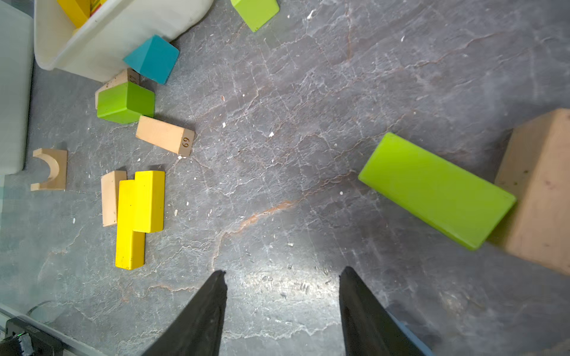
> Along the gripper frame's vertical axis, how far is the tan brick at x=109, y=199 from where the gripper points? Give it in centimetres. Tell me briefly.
Move the gripper 4.6 cm down.
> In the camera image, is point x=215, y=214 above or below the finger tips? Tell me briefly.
Point x=215, y=214 appears above the finger tips in the camera image.
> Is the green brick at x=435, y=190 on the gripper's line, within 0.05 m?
No
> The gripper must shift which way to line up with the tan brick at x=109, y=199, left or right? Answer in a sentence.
With respect to the fingers, the tan brick at x=109, y=199 is located on the left.
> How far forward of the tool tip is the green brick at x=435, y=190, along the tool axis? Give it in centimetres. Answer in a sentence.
The approach depth from the fingertips to the green brick at x=435, y=190 is about 2.1 cm.
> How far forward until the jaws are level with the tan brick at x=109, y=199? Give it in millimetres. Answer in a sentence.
The approach depth from the fingertips to the tan brick at x=109, y=199 is about 137 mm.
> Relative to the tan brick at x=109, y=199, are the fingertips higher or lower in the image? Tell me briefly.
The fingertips are lower in the image.
